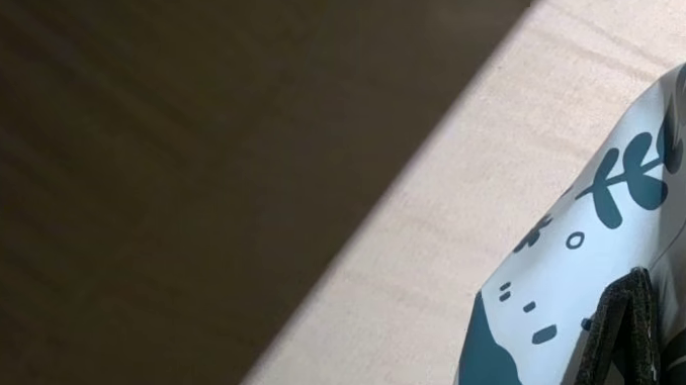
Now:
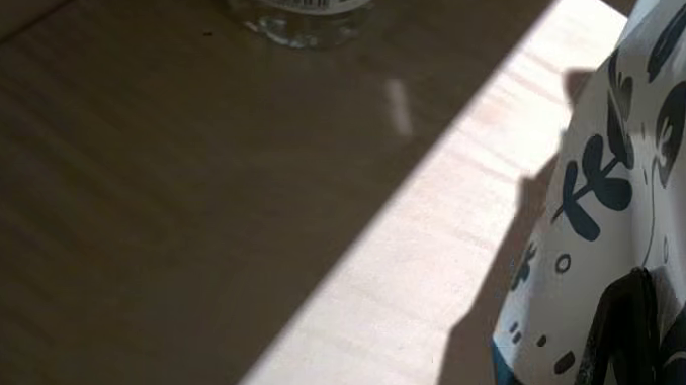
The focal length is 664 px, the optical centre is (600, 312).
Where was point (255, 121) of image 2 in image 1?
[295, 12]
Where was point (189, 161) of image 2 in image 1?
[217, 67]
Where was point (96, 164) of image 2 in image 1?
[112, 78]
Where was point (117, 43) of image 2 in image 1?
out of view
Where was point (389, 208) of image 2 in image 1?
[457, 113]
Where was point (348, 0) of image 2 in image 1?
out of view
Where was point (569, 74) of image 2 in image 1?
out of view
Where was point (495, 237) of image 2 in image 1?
[595, 144]
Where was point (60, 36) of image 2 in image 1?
out of view
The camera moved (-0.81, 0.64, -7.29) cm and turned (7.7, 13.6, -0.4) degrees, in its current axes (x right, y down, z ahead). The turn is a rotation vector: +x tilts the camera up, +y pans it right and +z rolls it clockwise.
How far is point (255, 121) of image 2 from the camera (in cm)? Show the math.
Same point in image 1: (295, 12)
Lens distortion: small
Corrected for the turn = (295, 12) rotated by (-7.7, -13.6, 0.4) degrees = (103, 75)
Shift in x = 103 - 255 = -152 px
Pixels from centre = 103 - 600 = -497 px
Depth = (focal length × move right - pixels from centre × move ahead) / shift = (664 × (-0.81) - (-497) × (-7.29)) / (-152) = (-537.84 - 3623.13) / (-152) = -4160.97 / (-152) = 27.4 cm
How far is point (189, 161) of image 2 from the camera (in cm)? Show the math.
Same point in image 1: (217, 67)
Lens distortion: small
Corrected for the turn = (217, 67) rotated by (-7.7, -13.6, 0.4) degrees = (-5, 125)
Shift in x = -5 - 189 = -194 px
Pixels from centre = -5 - 600 = -605 px
Depth = (focal length × move right - pixels from centre × move ahead) / shift = (664 × (-0.81) - (-605) × (-7.29)) / (-194) = (-537.84 - 4410.45) / (-194) = -4948.29 / (-194) = 25.5 cm
